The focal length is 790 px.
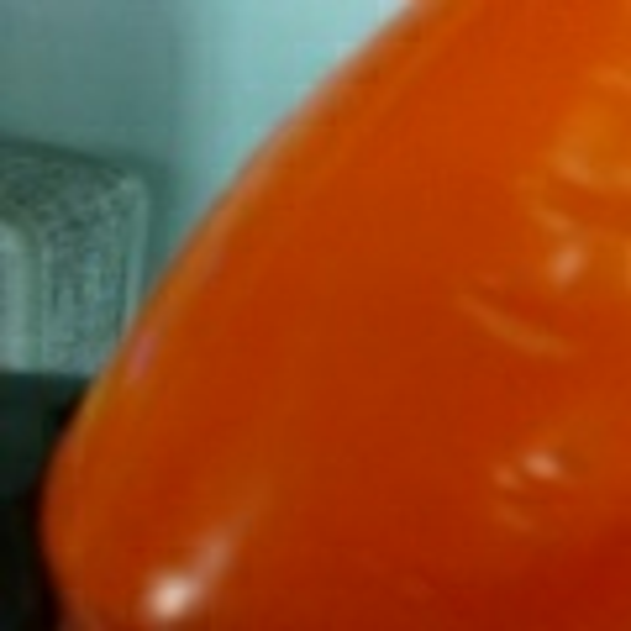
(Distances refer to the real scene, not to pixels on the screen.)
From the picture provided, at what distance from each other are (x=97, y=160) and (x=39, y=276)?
0.461 feet

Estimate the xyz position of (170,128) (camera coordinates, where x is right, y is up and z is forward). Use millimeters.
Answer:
(-61, 76, 288)

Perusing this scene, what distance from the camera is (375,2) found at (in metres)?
0.257

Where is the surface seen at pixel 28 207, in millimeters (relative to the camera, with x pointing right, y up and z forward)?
(-64, 27, 166)

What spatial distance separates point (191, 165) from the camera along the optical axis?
29.3 centimetres

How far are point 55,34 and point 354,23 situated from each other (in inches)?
4.10

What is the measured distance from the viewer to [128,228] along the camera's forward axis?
0.211 meters

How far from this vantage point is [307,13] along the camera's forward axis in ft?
0.858

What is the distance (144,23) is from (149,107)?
0.028 m

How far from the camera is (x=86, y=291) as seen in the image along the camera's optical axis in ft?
0.638

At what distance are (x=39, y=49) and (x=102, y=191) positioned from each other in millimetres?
119

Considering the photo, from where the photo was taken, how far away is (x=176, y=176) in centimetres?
29.6

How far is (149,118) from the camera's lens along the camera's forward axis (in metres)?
0.287

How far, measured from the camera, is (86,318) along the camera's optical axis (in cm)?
19.8

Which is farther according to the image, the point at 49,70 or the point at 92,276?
the point at 49,70

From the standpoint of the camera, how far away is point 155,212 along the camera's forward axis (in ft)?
0.998

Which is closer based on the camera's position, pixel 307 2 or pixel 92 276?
pixel 92 276

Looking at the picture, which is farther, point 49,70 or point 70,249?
point 49,70

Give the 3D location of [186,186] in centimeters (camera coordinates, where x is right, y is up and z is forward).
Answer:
(-5.8, 5.7, 29.7)

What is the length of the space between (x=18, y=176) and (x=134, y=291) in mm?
51

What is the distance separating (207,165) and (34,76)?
0.067 m
